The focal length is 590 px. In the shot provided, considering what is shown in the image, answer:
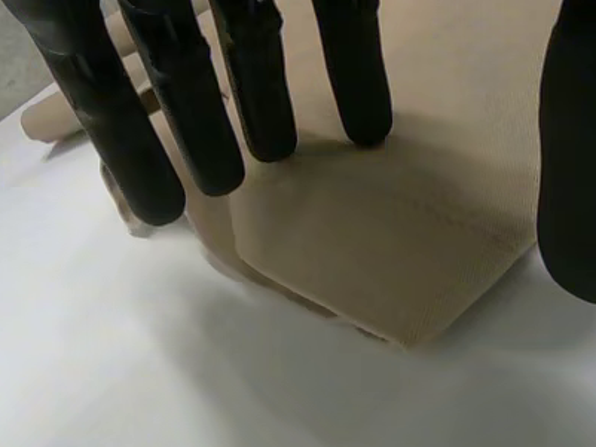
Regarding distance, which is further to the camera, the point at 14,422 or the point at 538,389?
the point at 14,422

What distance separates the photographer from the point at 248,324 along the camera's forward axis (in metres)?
0.176

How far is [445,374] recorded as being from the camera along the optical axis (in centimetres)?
13.7

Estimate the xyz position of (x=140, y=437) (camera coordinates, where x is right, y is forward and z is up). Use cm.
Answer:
(-4.3, 15.7, -5.8)

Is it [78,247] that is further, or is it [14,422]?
[78,247]

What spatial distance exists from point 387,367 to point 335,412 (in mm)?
17

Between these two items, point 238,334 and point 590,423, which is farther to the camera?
point 238,334

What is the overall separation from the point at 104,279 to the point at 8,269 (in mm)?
75

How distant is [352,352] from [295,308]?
2.8 centimetres

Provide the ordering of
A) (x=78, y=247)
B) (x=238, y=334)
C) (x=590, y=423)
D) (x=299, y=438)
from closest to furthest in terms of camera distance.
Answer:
(x=590, y=423) < (x=299, y=438) < (x=238, y=334) < (x=78, y=247)

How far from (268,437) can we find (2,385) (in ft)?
0.388

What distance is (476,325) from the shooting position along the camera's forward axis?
5.69 inches

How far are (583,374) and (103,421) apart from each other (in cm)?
13.0

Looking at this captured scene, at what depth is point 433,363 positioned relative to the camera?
141 mm

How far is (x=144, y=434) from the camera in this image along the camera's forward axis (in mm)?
157

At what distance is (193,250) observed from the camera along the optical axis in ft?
0.719

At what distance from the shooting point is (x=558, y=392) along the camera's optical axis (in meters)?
0.123

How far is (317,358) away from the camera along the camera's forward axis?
0.155 m

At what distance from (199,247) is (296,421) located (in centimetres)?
9.2

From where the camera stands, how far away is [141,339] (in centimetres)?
19.1

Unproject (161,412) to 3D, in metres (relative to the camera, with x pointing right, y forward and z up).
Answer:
(-0.038, 0.161, -0.053)

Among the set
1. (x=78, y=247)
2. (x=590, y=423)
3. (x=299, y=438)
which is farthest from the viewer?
(x=78, y=247)

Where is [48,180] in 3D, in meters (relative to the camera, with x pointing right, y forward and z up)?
(-0.145, 0.351, 0.024)
